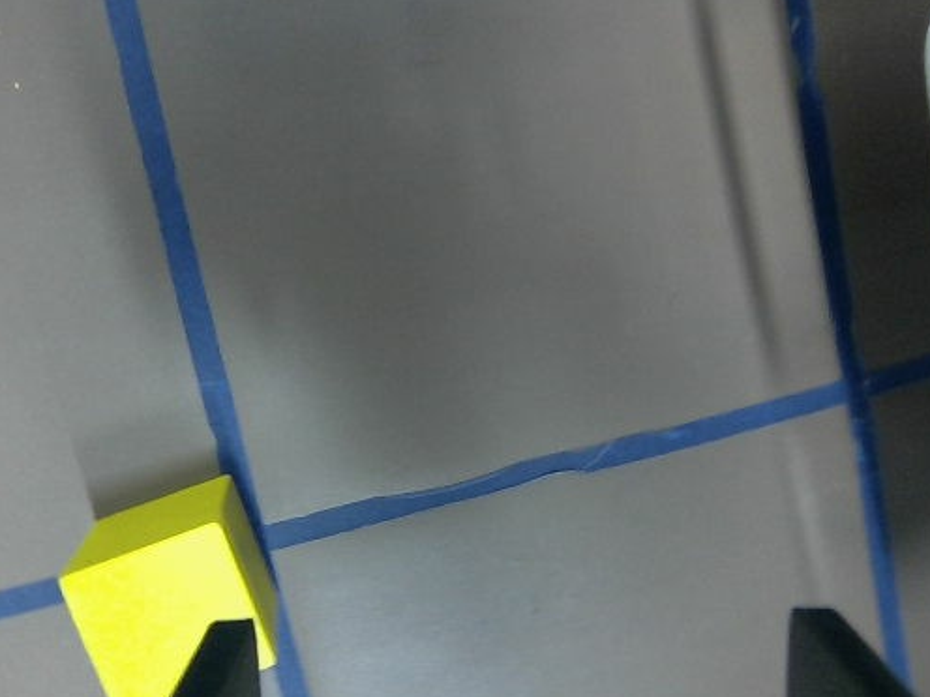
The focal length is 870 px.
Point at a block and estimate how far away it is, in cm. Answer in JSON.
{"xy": [167, 566], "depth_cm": 26.6}
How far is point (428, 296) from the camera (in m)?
0.32
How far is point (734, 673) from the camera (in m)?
0.35
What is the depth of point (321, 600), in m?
0.32
